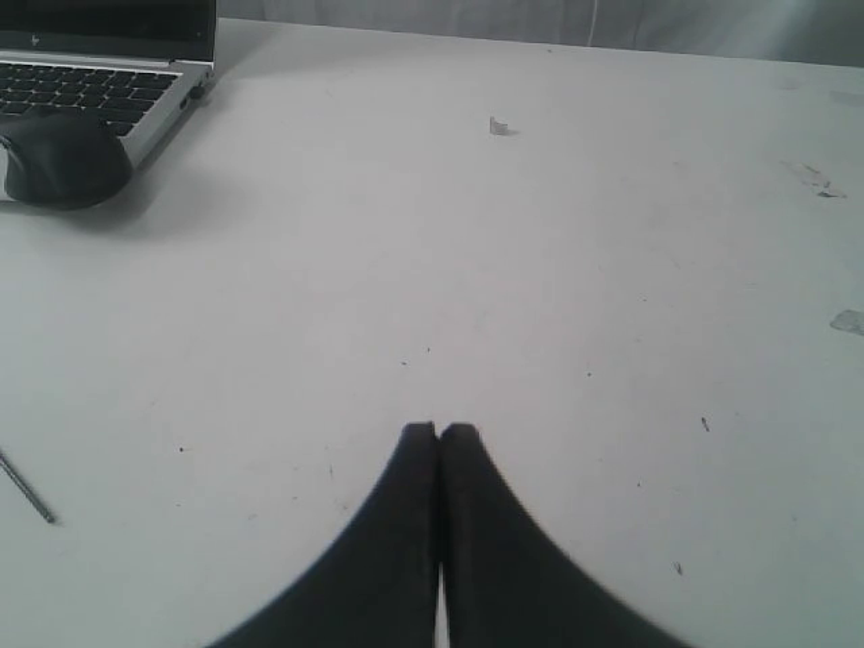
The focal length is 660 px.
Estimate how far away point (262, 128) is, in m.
0.50
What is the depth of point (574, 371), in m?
0.32
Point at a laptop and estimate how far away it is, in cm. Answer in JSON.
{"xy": [95, 81], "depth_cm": 49.3}
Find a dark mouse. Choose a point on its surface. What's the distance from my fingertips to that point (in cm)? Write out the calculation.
Where the fingertips would meet: at (438, 471), depth ~ 12.0 cm
Dark mouse: at (61, 154), depth ~ 36.6 cm
Forward = object depth - fingertip depth = 36.6 - 12.0 = 24.6 cm
Right of the fingertips ~ -20.2 cm
Down from the fingertips ~ -10.8 cm
Distance = sqrt(forward**2 + right**2 + down**2) = sqrt(24.6**2 + (-20.2)**2 + (-10.8)**2) = 33.6 cm
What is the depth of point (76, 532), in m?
0.24
